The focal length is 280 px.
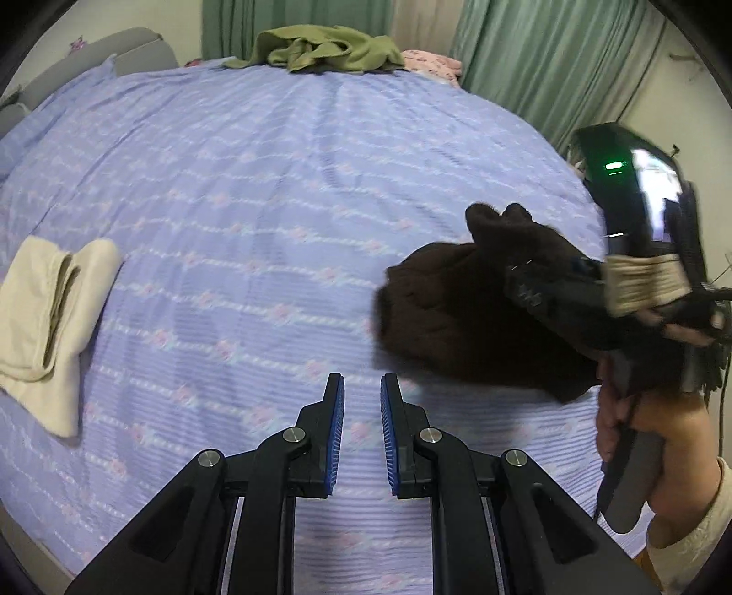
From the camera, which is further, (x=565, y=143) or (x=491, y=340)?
(x=565, y=143)

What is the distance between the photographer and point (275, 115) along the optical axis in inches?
17.90

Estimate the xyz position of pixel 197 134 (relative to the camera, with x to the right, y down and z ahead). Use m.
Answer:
(-0.325, -0.348, 0.403)

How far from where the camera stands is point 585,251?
17.85 inches

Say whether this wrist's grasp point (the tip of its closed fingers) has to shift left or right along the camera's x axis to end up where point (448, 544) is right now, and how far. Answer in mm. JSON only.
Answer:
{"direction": "right", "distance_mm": 17}

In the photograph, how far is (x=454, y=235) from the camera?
358 millimetres

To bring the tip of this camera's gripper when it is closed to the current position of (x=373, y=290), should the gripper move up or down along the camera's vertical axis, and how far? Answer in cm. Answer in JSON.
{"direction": "up", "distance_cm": 5.7}

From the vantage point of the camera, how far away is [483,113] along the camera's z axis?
0.781 m

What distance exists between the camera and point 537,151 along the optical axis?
71.7 cm

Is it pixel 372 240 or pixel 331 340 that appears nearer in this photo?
pixel 331 340

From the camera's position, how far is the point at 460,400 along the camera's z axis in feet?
0.827

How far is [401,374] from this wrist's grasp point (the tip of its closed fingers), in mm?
133

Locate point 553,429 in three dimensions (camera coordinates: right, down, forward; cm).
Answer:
(22.1, 13.6, 25.0)

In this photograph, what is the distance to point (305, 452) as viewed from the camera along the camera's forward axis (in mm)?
71

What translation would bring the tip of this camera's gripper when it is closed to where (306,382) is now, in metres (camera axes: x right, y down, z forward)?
(-0.050, 0.028, 0.110)

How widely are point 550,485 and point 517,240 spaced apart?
16.8cm

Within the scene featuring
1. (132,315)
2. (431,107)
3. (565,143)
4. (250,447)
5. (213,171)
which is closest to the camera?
(250,447)

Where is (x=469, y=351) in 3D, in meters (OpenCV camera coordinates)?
(0.099, 0.037, 0.245)

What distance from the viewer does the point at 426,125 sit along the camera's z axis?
0.546 metres

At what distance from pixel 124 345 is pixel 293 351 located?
0.198 metres

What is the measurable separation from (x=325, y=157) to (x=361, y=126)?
15.2 centimetres

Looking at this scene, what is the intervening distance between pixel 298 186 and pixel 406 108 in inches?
19.02

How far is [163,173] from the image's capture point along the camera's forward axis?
0.341 m

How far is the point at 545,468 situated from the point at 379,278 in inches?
11.35

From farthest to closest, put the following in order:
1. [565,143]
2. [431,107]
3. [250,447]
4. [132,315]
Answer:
[565,143] → [431,107] → [132,315] → [250,447]

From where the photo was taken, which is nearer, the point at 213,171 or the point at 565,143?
the point at 213,171

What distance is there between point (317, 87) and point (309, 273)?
2.154ft
